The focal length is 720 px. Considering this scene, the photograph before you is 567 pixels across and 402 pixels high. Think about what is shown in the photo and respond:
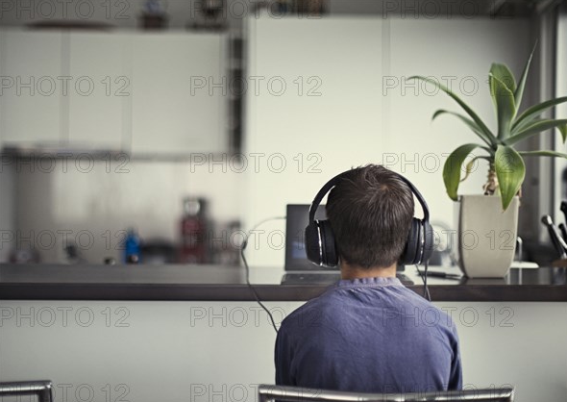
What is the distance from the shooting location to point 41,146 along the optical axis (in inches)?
163

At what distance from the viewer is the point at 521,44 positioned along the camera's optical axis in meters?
3.88

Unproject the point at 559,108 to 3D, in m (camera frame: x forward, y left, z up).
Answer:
(3.64, -1.41, 0.47)

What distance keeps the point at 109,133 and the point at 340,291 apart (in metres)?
3.21

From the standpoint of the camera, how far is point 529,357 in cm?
186

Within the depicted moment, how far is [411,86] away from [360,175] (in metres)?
2.71

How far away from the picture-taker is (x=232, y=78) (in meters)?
4.19

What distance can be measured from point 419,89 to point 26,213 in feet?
8.38

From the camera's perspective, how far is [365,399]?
0.91 meters

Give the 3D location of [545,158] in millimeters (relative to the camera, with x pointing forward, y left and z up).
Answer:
(3744, -1371, 224)

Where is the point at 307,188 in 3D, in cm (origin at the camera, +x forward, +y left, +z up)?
(381, -13, 6)

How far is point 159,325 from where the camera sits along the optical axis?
1840 millimetres

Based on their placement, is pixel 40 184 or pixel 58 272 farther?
pixel 40 184

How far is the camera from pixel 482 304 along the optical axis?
6.06 feet

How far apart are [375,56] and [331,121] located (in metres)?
0.42

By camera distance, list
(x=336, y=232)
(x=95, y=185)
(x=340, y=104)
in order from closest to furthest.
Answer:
(x=336, y=232), (x=340, y=104), (x=95, y=185)

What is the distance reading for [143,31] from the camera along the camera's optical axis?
13.9 ft

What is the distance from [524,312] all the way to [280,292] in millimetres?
645

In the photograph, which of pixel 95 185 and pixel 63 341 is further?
pixel 95 185

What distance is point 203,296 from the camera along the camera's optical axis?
5.64 feet

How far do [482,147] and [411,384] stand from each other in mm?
972

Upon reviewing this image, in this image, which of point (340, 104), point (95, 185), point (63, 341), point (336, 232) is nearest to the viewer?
point (336, 232)
